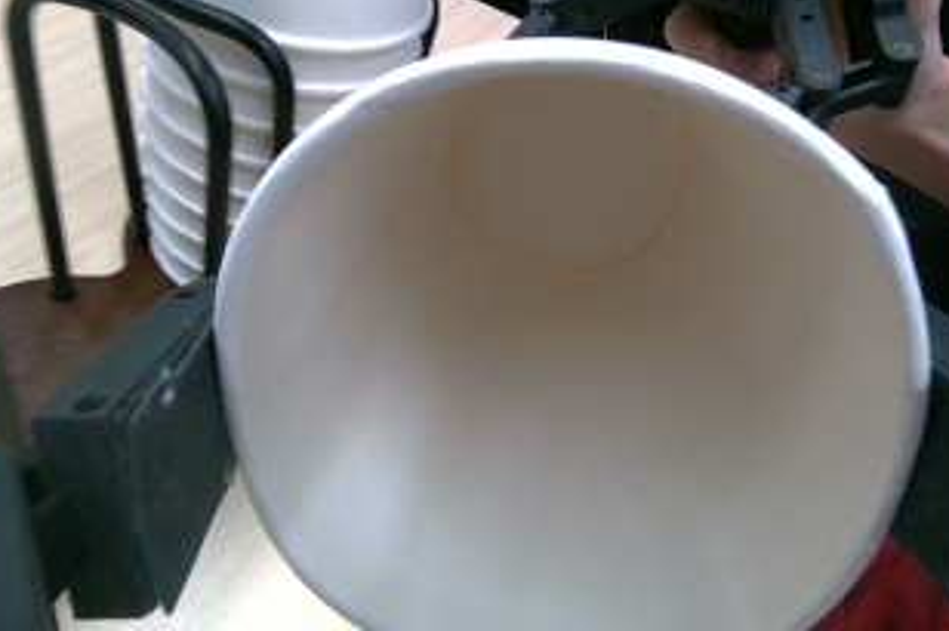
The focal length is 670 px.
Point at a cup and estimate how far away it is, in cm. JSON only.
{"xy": [568, 315], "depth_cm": 12.9}
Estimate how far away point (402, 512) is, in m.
0.094
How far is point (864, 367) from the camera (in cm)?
7.2
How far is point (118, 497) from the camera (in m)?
0.062
